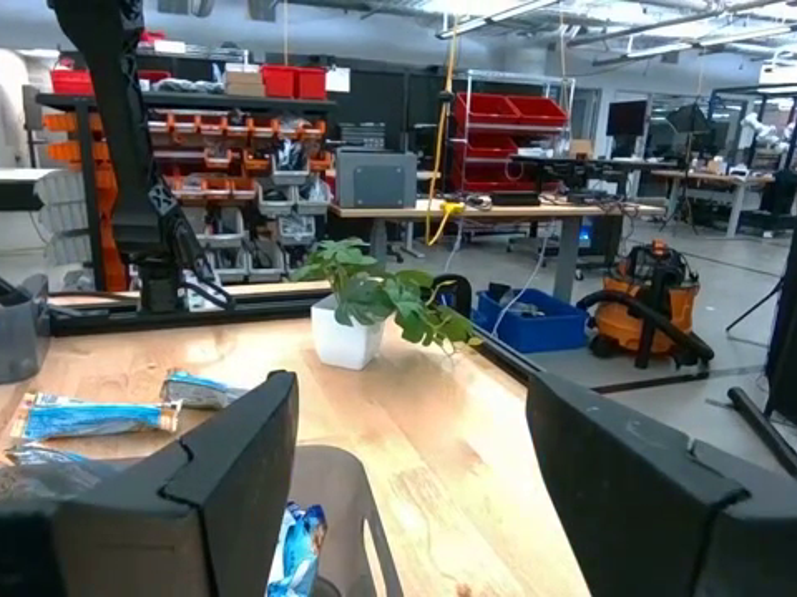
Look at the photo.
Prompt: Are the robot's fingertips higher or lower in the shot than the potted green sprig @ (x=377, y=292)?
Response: lower

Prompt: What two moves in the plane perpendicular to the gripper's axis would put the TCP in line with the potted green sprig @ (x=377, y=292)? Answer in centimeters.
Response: right 0.4; down 12.0

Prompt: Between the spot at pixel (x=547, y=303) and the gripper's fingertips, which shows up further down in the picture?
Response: the gripper's fingertips

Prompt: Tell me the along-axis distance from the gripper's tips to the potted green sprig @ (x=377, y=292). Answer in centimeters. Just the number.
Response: 39.5

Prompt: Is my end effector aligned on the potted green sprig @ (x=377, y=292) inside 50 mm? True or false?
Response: false

